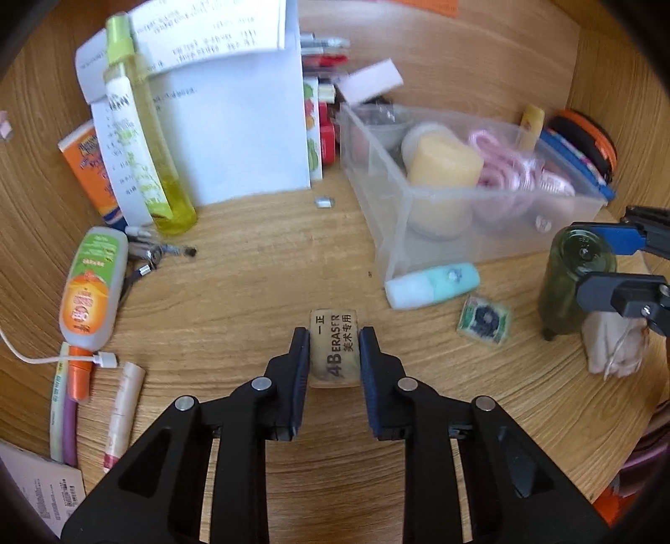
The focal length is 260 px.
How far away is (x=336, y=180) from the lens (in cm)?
26.1

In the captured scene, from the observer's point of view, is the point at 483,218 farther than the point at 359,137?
No

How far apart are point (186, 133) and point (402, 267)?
0.715ft

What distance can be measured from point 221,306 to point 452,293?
0.159 meters

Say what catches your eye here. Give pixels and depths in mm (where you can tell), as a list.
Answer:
- yellow candle (444, 168): 154 mm
- tall yellow spray bottle (138, 134): 132 mm
- pink cable (503, 176)
- white cable (63, 358)
- green packet (486, 320): 143 mm
- orange-green tube (92, 289)

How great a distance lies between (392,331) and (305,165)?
17.3 cm

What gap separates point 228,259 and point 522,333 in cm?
23.2

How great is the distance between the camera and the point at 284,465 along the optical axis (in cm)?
10.4

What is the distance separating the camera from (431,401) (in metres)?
0.067

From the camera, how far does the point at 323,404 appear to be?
12.7 cm

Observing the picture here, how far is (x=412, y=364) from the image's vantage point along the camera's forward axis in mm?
140

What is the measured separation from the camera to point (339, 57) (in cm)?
16.8

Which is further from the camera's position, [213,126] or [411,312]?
[213,126]

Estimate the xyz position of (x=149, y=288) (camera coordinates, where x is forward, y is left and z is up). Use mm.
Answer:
(174, 155, -14)

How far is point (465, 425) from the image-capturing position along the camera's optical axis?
0.061 meters

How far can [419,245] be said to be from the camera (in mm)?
148

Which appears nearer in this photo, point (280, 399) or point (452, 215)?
point (280, 399)

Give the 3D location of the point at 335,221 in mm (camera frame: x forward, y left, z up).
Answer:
(218, -1, 42)
